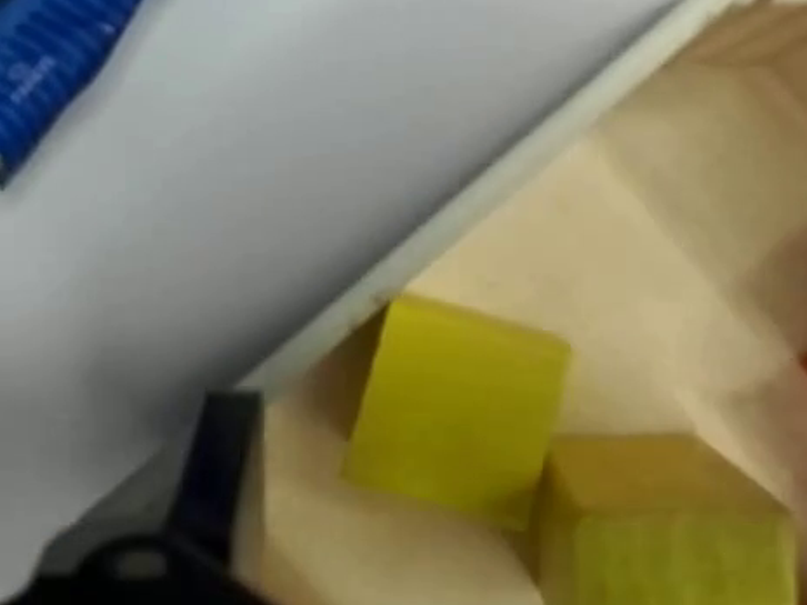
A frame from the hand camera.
gripper opening for the yellow-green block @ x=466, y=372: 0.03 meters
sensor-to-yellow-green block @ x=466, y=372 distance: 0.20 meters
the yellow block @ x=668, y=538 z-depth: 0.17 meters
